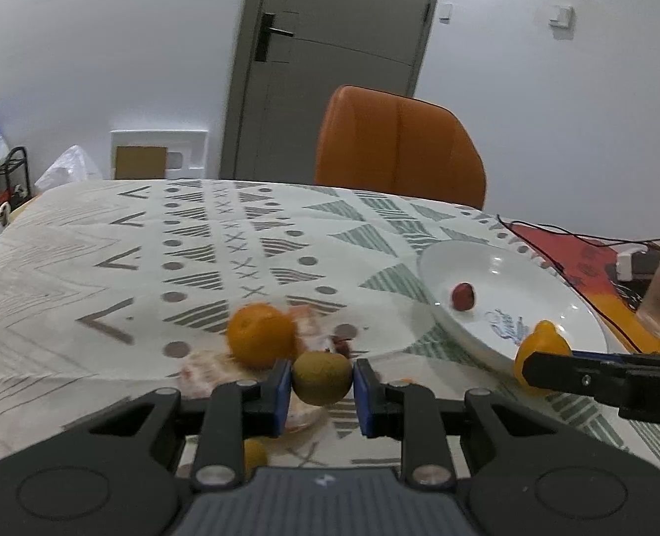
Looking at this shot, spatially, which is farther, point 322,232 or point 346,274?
point 322,232

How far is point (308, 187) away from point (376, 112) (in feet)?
1.181

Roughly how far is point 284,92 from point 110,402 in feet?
5.227

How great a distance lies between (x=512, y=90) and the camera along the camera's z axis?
42.49 inches

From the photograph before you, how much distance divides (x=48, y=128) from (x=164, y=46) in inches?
25.73

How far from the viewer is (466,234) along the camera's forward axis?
49.6 centimetres

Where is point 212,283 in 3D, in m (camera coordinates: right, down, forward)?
(-0.093, 0.012, 0.282)

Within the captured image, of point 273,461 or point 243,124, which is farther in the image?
point 243,124

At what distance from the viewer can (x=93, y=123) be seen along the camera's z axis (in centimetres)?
130.1

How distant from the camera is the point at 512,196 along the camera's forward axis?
1.133m

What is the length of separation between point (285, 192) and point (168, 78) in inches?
49.97

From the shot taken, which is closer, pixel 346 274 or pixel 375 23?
pixel 346 274

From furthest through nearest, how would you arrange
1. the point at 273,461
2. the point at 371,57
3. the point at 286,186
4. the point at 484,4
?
the point at 371,57, the point at 484,4, the point at 286,186, the point at 273,461

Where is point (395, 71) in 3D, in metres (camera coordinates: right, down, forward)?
(0.319, -0.953, 1.583)

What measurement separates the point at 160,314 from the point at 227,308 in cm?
4.9

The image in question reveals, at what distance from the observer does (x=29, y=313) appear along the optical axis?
0.204 meters

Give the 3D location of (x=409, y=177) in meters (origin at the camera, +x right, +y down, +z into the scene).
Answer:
(0.191, -0.219, 0.856)

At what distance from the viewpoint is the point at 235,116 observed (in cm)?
150.3

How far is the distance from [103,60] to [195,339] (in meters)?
1.594

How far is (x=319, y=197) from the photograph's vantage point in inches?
19.60

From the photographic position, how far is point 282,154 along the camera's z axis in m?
1.658

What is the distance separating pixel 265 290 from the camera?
0.942ft

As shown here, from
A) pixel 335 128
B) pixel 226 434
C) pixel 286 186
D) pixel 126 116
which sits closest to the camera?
pixel 226 434
